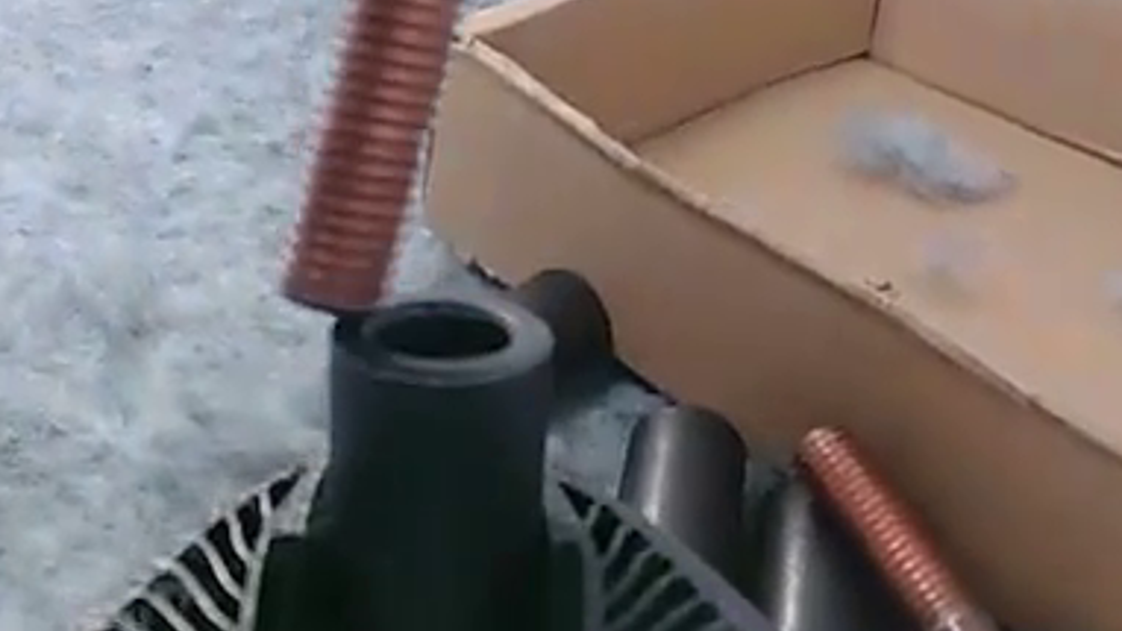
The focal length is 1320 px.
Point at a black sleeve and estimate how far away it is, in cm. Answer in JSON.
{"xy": [436, 432], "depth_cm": 10.1}
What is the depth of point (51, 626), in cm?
17.3
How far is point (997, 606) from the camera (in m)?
0.18
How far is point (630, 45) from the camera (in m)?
0.27
